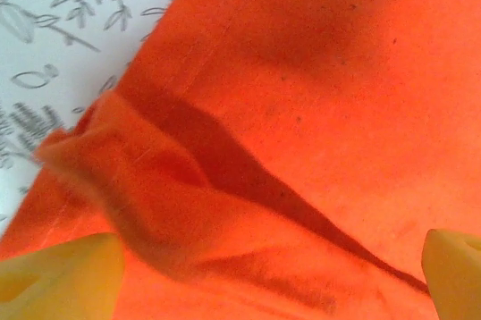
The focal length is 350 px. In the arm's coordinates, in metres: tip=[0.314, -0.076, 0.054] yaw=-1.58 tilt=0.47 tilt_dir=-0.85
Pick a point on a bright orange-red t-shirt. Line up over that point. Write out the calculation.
Bright orange-red t-shirt: at (335, 98)
Spot straight below the gripper: (233, 197)
Gap right in the image ≈ 0.042 m
Gap up in the image ≈ 0.034 m
Image right, in the arm's axes = (cos(yaw), sin(yaw)) = (cos(-1.58), sin(-1.58)) = (-0.009, -1.000)
Image up, in the arm's axes = (-sin(yaw), cos(yaw)) = (1.000, -0.009)
Move = gap right × image right + gap up × image up = 0.042 × (-0.009, -1.000) + 0.034 × (1.000, -0.009) = (0.034, -0.042) m
Target = tip + move = (0.314, -0.076) + (0.034, -0.042) = (0.348, -0.118) m
Length of the move = √(0.034² + (-0.042)²) = 0.054 m
Lined up before the move (within 0.02 m)? 0.054 ≥ 0.02, so no
